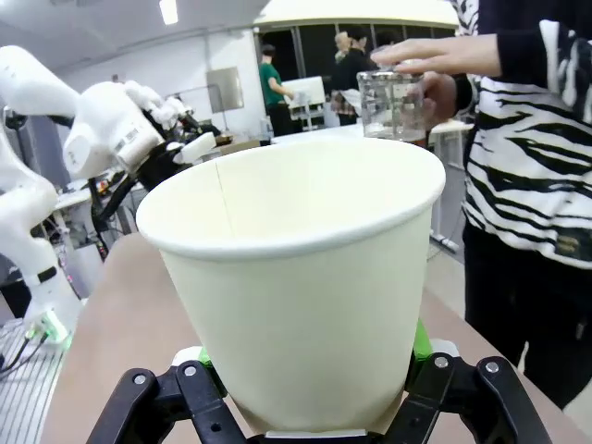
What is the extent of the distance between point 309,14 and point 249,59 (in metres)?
1.451

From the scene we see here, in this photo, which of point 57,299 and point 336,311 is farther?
point 57,299

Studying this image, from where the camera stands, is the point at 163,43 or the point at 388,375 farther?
the point at 163,43

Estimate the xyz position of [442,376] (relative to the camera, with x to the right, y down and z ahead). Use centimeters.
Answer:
(4.5, 4.6, 9.1)

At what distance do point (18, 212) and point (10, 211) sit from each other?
24 mm

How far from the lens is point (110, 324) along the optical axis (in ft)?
1.708

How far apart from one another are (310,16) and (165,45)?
275.9cm

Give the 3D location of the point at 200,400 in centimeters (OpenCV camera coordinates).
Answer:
(-2.8, 5.0, 8.7)

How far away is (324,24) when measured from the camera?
5.837 m

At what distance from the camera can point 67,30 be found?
292.9 centimetres

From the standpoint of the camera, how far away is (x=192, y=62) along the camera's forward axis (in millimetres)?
5472

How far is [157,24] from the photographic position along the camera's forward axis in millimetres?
4250

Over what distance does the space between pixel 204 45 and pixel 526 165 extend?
6367 mm

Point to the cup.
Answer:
[296,277]

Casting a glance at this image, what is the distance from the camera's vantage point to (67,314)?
699 mm

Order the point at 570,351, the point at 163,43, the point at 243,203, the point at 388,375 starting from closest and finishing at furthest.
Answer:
the point at 388,375 → the point at 243,203 → the point at 570,351 → the point at 163,43

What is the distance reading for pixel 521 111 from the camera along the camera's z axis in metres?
0.345

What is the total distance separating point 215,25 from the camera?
17.096 feet
